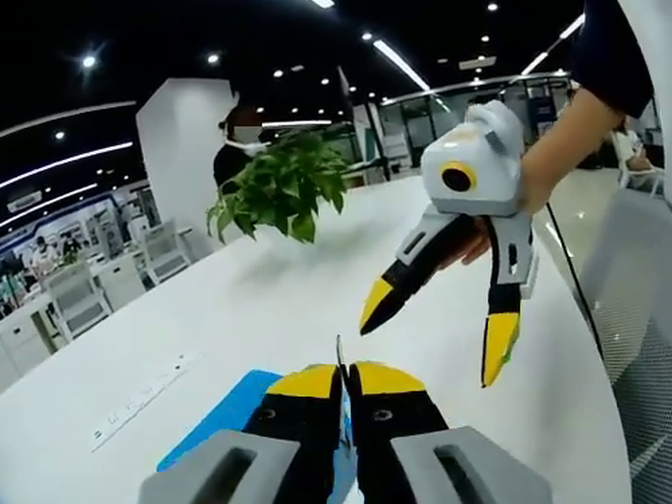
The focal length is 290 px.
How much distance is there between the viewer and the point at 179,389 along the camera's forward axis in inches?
13.55

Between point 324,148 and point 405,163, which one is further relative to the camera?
point 405,163

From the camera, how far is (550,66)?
11.801 ft

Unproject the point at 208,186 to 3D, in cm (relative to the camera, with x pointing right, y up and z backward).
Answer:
(-147.4, 74.4, -299.0)

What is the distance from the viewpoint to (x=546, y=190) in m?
0.204

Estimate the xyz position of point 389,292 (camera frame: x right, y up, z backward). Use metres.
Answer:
(0.044, -0.034, -0.231)

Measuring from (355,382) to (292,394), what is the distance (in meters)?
0.024

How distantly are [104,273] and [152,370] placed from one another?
2.188 m

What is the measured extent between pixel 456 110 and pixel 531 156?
19.416ft

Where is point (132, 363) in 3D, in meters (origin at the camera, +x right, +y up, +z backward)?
(-0.404, -0.227, -0.425)

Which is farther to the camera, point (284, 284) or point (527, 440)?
point (284, 284)

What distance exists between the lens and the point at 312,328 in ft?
1.437

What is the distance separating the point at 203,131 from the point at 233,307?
10.382 ft

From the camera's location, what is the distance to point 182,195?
2934 millimetres

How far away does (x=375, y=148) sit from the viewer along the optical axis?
78.03 inches

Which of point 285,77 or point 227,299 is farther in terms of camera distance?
point 285,77

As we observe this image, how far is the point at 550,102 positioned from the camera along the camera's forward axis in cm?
404.5

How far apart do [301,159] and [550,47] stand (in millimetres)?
6096

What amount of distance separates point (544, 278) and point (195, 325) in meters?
0.659

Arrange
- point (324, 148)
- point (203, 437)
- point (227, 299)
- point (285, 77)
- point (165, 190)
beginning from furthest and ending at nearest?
point (285, 77) > point (165, 190) > point (324, 148) > point (227, 299) > point (203, 437)

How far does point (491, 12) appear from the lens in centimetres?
255.4

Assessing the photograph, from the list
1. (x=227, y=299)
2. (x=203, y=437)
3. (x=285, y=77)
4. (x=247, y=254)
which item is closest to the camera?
(x=203, y=437)

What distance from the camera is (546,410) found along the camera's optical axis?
17.5 centimetres
